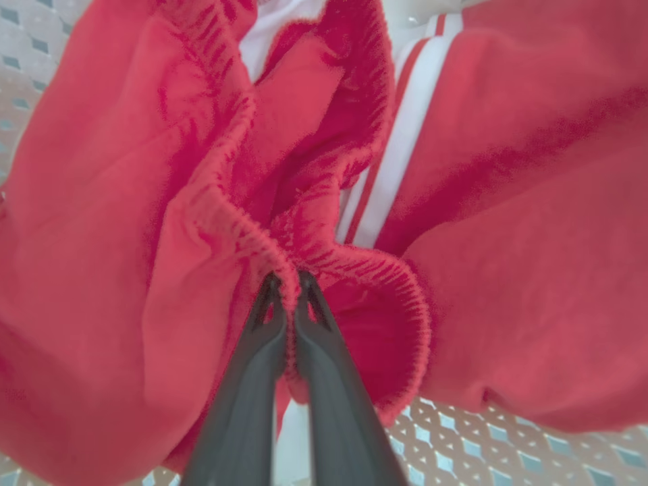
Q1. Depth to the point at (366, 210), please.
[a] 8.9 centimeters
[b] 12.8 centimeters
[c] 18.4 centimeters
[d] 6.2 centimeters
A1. [b] 12.8 centimeters

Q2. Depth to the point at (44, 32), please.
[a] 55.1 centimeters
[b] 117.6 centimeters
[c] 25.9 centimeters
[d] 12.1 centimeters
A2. [d] 12.1 centimeters

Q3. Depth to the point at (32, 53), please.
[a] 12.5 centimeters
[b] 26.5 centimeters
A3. [a] 12.5 centimeters

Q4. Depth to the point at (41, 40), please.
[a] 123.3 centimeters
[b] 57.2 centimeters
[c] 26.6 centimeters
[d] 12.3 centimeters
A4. [d] 12.3 centimeters

